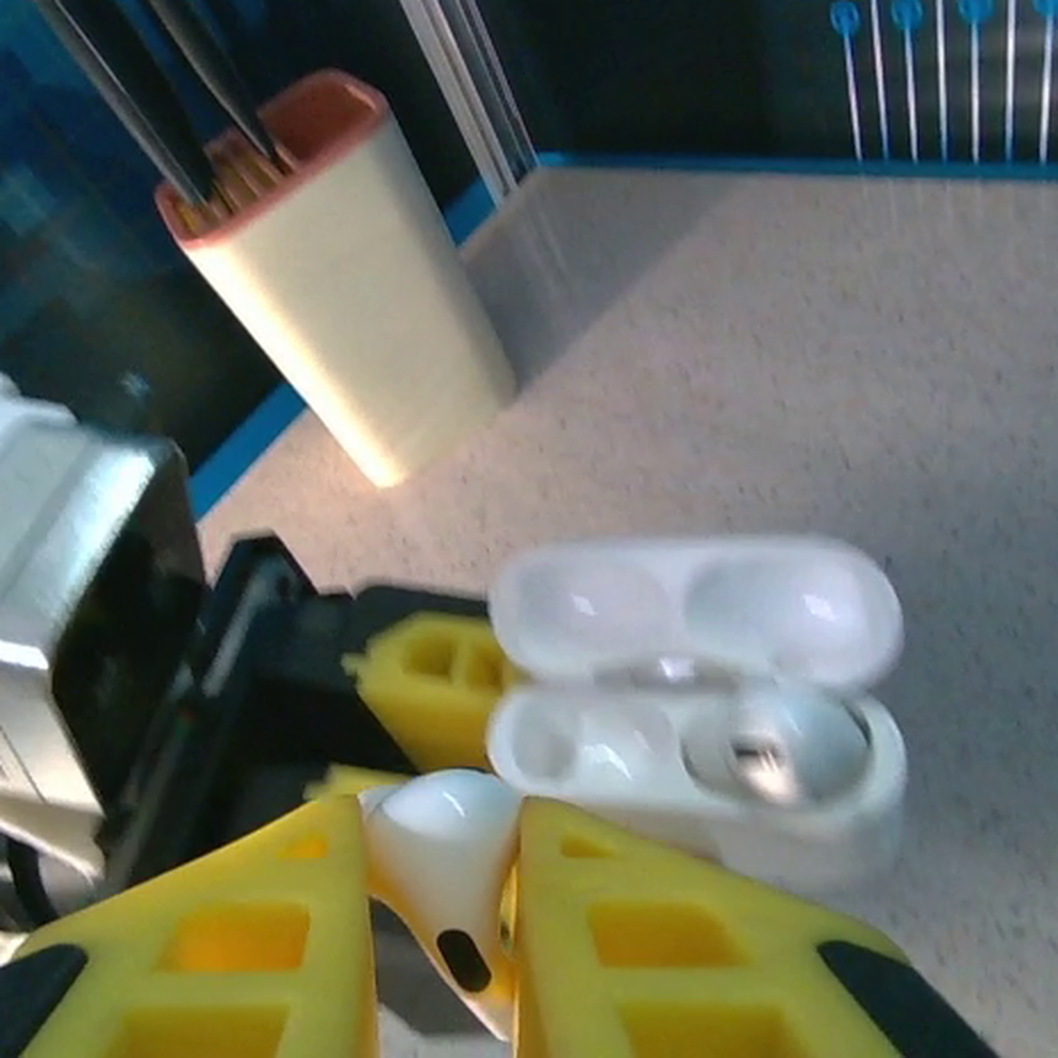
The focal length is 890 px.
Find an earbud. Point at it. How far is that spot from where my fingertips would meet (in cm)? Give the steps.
Where the fingertips would meet: at (446, 852), depth ~ 9.3 cm
Earbud: at (786, 745), depth ~ 11.7 cm
Ahead = object depth - fingertip depth = 11.7 - 9.3 = 2.4 cm
Right of the fingertips ~ 4.5 cm
Down from the fingertips ~ -0.5 cm
Straight-line distance = sqrt(ahead**2 + right**2 + down**2) = sqrt(2.4**2 + 4.5**2 + (-0.5)**2) = 5.1 cm
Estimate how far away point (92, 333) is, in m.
0.635
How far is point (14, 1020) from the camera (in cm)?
5.5
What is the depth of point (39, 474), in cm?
11.8
